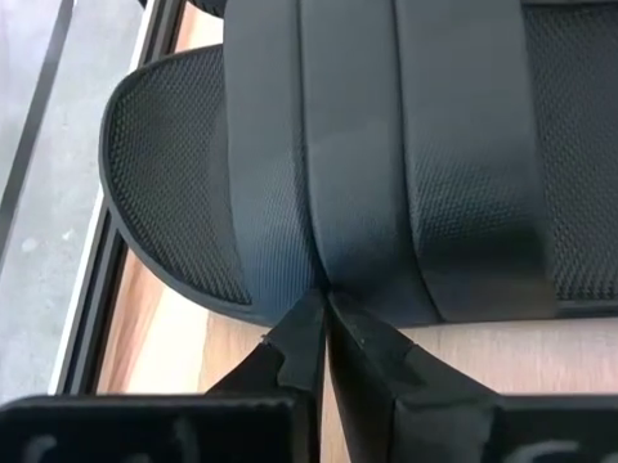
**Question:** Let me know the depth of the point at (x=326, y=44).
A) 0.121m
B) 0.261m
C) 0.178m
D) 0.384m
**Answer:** A

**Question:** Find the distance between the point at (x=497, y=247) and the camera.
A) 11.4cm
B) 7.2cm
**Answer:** A

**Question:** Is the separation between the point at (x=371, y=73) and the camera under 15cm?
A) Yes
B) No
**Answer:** A

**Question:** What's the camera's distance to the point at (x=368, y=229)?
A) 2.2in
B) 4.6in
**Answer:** B

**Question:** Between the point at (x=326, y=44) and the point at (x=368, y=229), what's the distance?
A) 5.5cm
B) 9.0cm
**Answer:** A

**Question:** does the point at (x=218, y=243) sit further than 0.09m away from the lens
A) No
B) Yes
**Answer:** B

